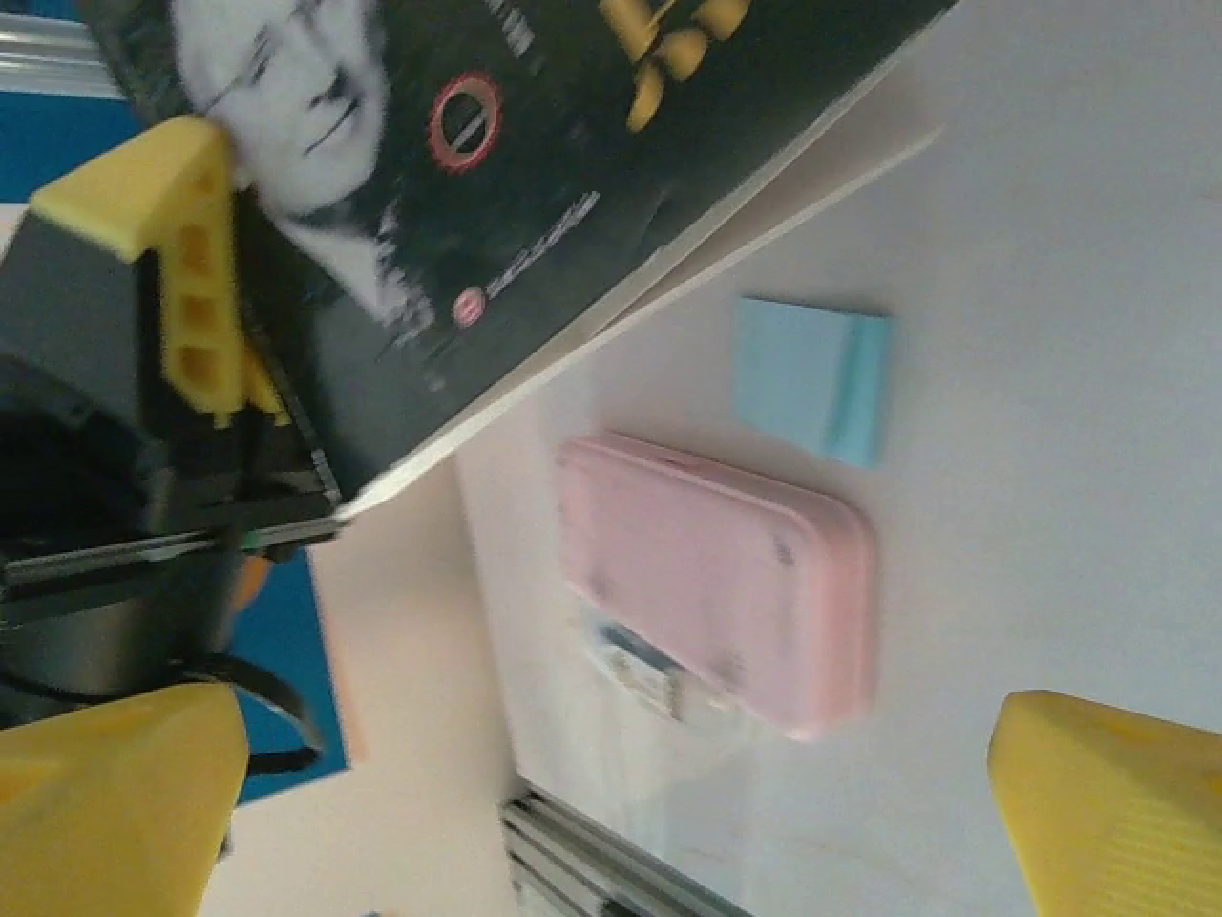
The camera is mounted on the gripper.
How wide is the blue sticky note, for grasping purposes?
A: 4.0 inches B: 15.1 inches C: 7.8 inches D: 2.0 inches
D
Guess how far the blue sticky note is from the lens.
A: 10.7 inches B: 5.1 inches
A
